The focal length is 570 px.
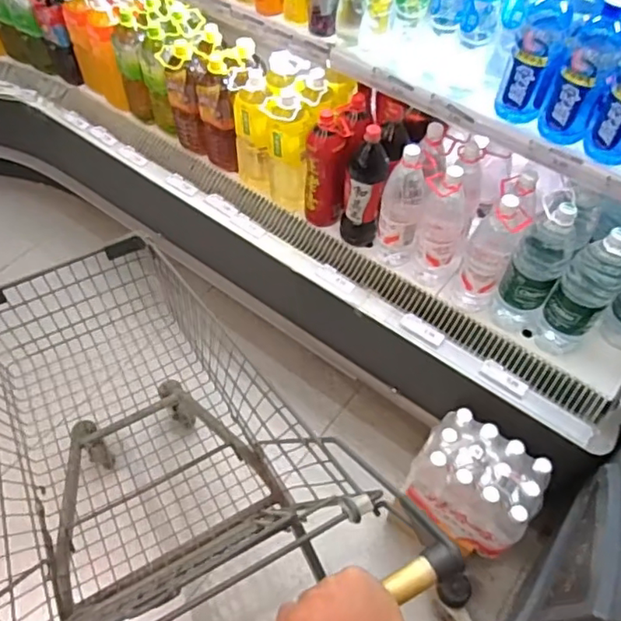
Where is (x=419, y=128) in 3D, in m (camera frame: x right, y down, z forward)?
(0.248, -0.415, 1.303)

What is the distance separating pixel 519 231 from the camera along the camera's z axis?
1128mm

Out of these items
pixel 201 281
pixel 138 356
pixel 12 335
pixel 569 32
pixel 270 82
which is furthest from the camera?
pixel 201 281

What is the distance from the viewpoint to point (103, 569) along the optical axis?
1.04 metres

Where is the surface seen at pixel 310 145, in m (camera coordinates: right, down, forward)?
(-0.001, -0.373, 1.301)

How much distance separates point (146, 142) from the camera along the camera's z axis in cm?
166.9

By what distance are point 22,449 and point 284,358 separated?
0.87m

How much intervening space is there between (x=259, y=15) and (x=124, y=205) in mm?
922

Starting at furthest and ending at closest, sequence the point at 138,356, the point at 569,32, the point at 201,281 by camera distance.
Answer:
the point at 201,281
the point at 138,356
the point at 569,32

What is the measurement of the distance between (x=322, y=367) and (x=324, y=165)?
67.5 cm

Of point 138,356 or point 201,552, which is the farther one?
point 138,356

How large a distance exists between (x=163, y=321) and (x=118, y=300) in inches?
4.43

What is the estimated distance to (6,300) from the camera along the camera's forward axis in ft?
3.50

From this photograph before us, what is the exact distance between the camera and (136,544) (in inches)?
41.88

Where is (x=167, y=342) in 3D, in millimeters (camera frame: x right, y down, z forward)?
(-315, 70, 1265)

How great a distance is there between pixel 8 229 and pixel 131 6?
103.4 cm

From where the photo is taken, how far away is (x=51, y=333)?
1.19 metres

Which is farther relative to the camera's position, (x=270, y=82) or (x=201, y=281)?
(x=201, y=281)

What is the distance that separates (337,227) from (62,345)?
27.36 inches

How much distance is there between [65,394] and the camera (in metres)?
1.21

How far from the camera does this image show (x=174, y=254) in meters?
1.81

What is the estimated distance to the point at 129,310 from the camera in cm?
124.3

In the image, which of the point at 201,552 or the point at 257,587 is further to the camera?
the point at 257,587
